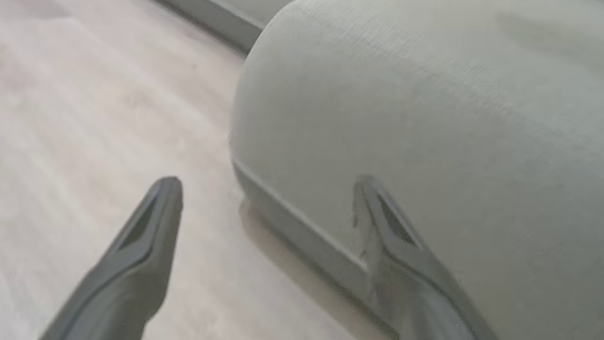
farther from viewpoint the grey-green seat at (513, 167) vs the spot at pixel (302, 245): the spot at pixel (302, 245)
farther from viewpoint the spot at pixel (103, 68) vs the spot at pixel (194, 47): the spot at pixel (194, 47)
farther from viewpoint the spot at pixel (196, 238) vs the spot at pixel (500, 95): the spot at pixel (196, 238)
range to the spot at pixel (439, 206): 428mm
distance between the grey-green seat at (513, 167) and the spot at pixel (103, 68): 861mm
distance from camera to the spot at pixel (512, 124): 381mm
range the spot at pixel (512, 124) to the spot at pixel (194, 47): 940mm
